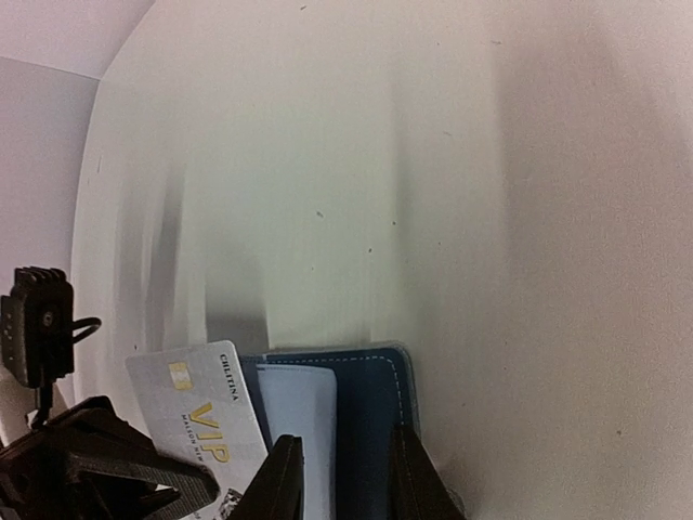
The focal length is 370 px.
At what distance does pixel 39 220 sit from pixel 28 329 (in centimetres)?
46.9

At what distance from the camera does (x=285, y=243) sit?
135 millimetres

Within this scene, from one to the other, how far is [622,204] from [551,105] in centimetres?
3.0

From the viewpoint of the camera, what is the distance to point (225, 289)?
0.526 feet

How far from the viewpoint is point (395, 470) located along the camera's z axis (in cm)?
7.6

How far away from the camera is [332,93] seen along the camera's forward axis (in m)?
0.124

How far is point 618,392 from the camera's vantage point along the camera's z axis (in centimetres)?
6.2

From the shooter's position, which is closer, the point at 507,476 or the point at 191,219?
the point at 507,476

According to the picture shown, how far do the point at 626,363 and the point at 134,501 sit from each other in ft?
0.660

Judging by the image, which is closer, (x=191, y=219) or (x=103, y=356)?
(x=191, y=219)

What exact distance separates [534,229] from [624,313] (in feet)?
0.095

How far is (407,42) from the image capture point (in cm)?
10.4

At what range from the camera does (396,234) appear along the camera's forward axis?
0.343 ft

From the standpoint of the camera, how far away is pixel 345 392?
10.7 cm

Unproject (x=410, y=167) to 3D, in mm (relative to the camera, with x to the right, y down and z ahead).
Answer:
(20, -26, 102)

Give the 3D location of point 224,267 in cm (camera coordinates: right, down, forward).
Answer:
(-5.1, 0.3, 16.2)

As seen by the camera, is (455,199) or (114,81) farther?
(114,81)

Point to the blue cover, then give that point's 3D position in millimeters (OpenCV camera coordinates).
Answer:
[368,402], at (9, 41, 101)
